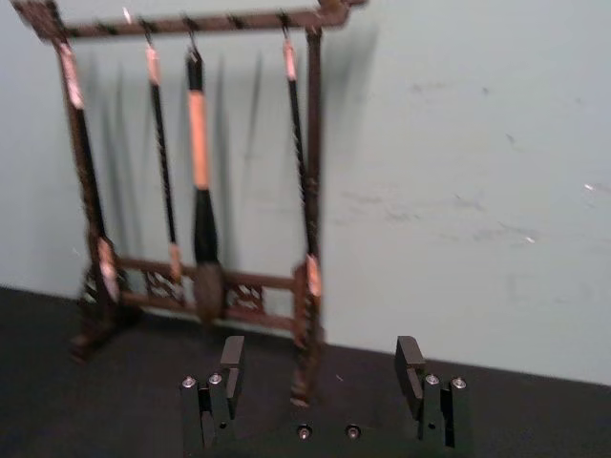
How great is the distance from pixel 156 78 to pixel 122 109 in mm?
125

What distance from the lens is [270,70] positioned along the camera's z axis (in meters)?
0.359

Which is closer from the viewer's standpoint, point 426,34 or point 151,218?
point 426,34

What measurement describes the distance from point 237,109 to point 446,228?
0.782 feet

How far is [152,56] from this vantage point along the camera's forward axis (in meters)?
0.317

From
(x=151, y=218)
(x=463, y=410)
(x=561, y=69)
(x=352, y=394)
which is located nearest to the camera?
(x=463, y=410)

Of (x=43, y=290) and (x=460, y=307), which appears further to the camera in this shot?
(x=43, y=290)

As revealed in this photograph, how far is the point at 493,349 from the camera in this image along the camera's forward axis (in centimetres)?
38.3

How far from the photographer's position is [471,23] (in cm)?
30.0

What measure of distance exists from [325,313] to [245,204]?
0.495ft

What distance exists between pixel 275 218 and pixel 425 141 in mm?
170

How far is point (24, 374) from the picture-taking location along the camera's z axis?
39.3 cm

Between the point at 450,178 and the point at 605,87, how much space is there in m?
0.131

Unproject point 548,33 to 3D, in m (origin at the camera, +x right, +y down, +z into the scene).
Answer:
(0.190, -0.152, 0.289)

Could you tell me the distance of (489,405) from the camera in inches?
13.49

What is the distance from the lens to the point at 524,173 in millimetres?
325

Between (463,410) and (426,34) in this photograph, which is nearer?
(463,410)

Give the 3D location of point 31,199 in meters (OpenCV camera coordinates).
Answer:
(-0.375, -0.041, 0.515)

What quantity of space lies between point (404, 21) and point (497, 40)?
76 millimetres

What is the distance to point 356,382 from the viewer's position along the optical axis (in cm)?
37.7

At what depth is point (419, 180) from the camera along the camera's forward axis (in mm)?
352

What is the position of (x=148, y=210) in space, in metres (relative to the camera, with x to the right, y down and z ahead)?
(-0.189, -0.023, 0.459)

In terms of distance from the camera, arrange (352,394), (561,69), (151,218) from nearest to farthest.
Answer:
(561,69)
(352,394)
(151,218)
